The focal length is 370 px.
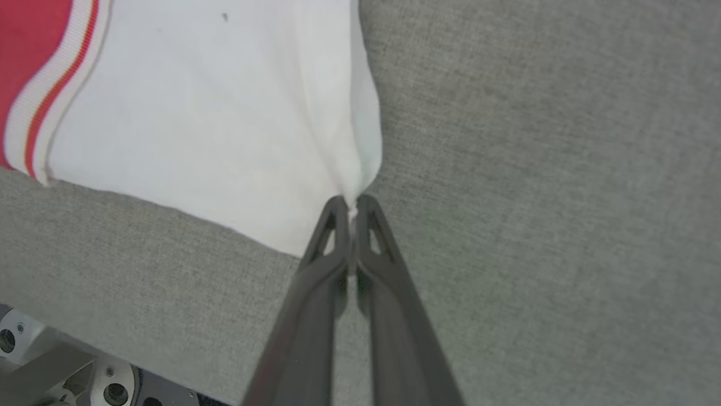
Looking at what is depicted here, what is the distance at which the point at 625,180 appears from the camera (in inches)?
4.98

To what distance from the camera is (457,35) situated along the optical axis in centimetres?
12.1

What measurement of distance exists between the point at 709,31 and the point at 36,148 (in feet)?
0.78

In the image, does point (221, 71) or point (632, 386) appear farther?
point (632, 386)

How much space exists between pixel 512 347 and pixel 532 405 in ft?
0.09

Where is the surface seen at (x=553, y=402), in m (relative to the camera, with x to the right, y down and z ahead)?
(0.074, 0.077, 0.146)

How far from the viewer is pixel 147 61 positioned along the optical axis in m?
0.12

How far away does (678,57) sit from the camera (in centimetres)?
11.9

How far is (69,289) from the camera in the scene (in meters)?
0.16

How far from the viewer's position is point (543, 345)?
14.1 cm

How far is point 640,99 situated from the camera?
0.12m

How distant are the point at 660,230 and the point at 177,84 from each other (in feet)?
0.57

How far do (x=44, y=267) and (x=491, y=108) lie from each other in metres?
0.20

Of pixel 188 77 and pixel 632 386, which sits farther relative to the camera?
pixel 632 386

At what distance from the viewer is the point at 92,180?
136 millimetres

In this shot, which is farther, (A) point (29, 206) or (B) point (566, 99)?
(A) point (29, 206)

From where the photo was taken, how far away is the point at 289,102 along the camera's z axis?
0.12 meters

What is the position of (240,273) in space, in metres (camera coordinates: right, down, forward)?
(-0.047, 0.027, 0.145)

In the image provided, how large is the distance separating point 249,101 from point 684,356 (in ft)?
0.59

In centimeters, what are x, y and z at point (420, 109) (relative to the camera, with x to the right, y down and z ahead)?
(2.0, -3.2, 12.6)

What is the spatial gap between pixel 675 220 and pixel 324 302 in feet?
0.42
